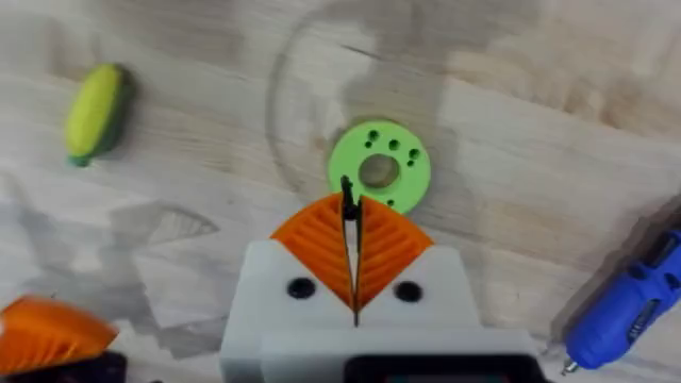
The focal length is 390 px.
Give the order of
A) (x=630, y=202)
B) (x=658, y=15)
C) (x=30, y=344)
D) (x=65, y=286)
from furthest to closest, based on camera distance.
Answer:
(x=65, y=286)
(x=630, y=202)
(x=658, y=15)
(x=30, y=344)

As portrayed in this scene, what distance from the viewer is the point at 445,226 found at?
375 millimetres

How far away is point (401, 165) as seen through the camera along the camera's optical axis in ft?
1.096

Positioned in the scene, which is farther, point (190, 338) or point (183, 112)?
point (190, 338)

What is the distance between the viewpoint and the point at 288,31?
12.53 inches

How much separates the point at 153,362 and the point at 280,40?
1.234 ft

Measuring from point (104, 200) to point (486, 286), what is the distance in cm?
38.5

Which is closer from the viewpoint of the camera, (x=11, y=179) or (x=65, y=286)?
(x=11, y=179)

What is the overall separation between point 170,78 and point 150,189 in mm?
108

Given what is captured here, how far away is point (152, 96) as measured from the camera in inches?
13.32

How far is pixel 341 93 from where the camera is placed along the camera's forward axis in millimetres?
335

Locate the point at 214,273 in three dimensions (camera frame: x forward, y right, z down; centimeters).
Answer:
(39.8, -13.4, 9.0)

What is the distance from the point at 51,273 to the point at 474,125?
1.458 feet

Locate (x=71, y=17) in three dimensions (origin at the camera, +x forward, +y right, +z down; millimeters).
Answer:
(316, -223, -137)

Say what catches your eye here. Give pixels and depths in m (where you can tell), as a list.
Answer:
- thin dark screw [348,200]
- yellow-and-green vegetable [95,110]: 0.313 m

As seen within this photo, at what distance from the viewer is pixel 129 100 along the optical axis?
34.0cm

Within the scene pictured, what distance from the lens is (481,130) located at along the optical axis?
13.54 inches

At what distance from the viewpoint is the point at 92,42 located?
323 mm
